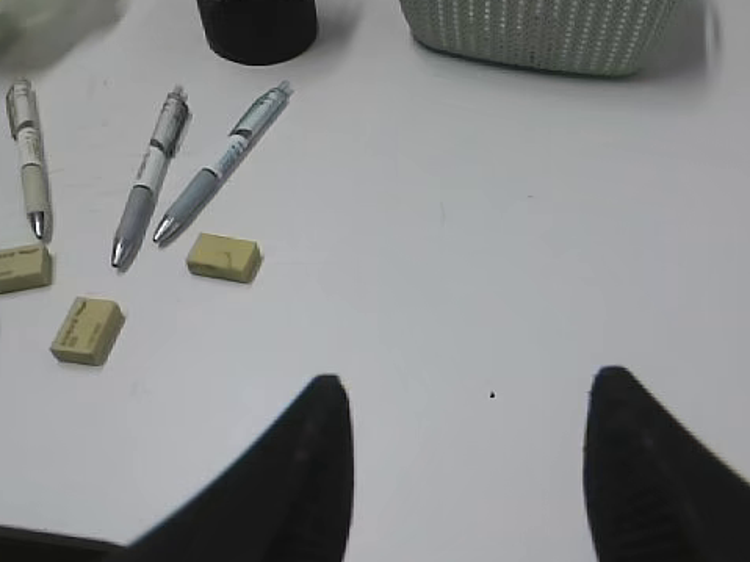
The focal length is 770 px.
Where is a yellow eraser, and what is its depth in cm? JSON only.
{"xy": [93, 324], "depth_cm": 37.1}
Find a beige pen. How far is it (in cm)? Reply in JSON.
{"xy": [24, 113], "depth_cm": 46.6}
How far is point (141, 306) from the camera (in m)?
0.395
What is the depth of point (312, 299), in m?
0.402
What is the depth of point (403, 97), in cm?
50.6
